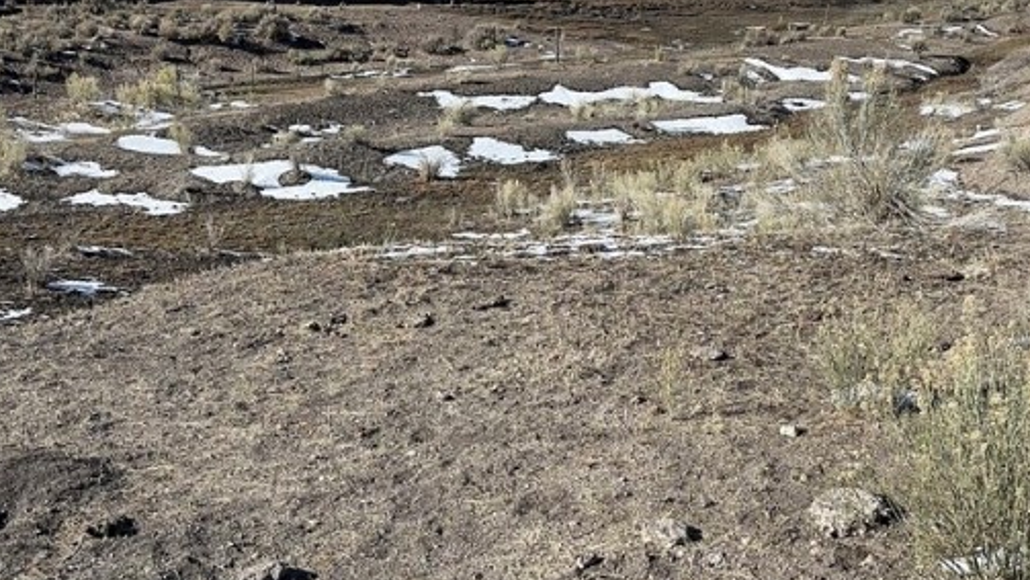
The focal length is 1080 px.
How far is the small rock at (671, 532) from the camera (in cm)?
390.0
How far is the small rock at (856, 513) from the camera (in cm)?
392.0
